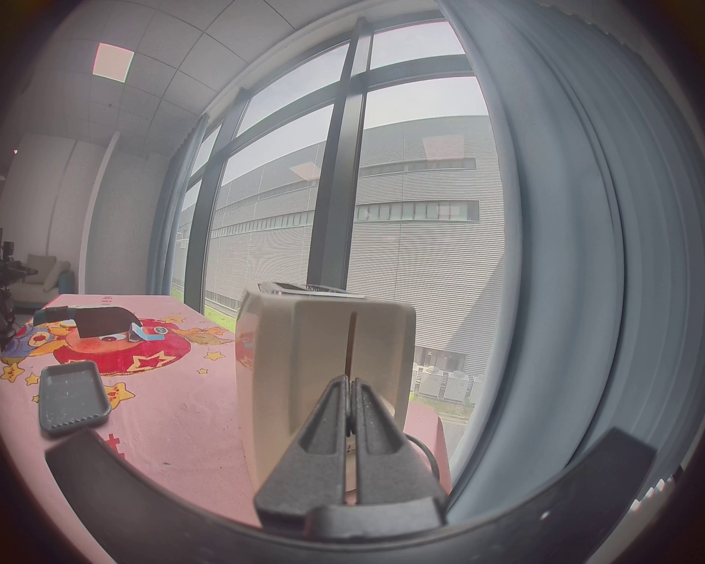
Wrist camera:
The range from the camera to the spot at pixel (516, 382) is 27.0 cm.
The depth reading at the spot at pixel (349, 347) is 10.9 cm.
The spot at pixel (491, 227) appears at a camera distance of 45.2 cm.
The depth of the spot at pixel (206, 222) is 136.3 cm.
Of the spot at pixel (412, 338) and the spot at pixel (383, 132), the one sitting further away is the spot at pixel (383, 132).
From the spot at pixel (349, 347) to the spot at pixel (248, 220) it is 121.3 cm.
